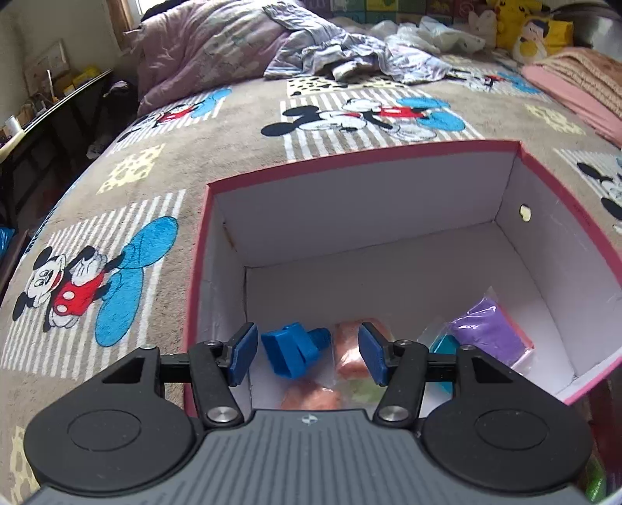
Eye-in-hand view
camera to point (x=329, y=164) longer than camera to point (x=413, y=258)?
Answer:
no
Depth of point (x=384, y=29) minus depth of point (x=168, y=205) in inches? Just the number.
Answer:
21.2
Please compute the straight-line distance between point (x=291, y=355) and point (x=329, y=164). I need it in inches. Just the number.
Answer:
5.4
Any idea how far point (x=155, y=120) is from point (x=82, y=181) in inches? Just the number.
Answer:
11.0
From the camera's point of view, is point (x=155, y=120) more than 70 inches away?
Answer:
no
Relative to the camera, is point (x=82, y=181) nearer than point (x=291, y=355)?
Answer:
no
